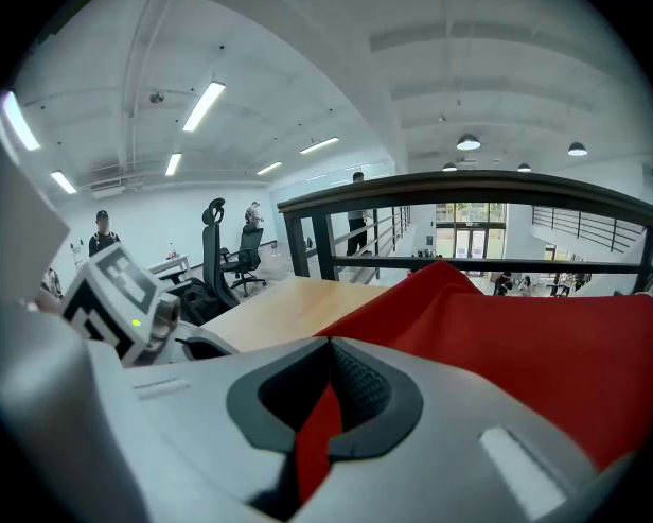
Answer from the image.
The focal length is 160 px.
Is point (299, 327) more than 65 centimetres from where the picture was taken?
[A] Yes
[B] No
B
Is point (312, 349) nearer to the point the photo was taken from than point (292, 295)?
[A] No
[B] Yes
B
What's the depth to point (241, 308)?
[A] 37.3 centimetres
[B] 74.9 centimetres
A
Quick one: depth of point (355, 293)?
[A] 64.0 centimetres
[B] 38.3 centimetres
B
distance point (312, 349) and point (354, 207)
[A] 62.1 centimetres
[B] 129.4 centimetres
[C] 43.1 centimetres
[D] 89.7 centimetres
C
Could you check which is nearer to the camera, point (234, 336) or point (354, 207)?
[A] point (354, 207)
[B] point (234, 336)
B
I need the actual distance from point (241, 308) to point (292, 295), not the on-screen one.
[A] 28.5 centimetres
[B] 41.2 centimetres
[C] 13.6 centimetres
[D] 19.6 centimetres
C
